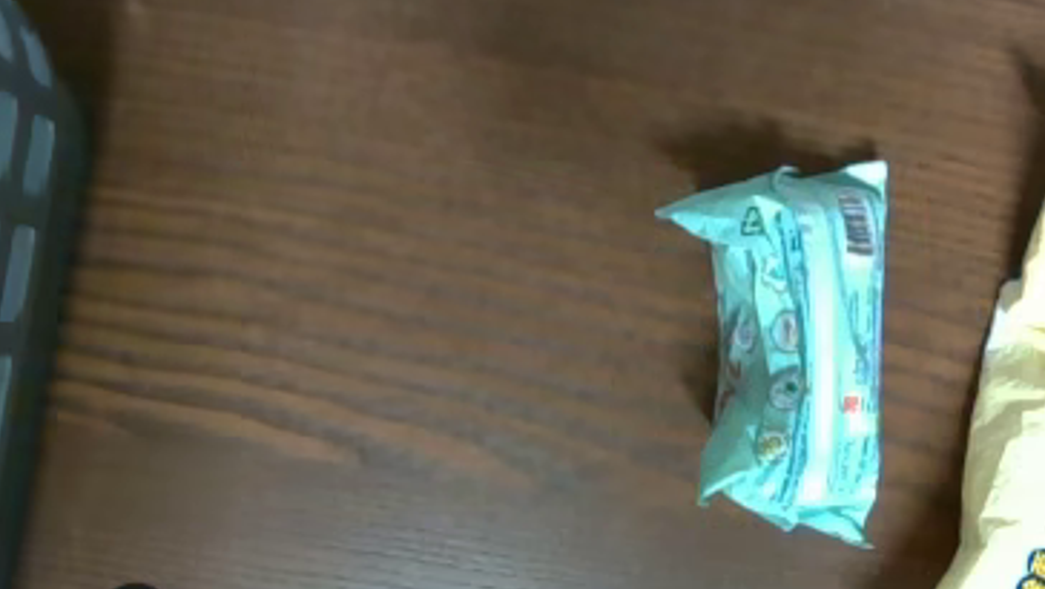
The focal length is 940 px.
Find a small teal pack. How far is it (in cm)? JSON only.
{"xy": [790, 225], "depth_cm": 28.1}
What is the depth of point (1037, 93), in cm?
33.2
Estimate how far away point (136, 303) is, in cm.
31.0
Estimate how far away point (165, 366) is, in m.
0.310
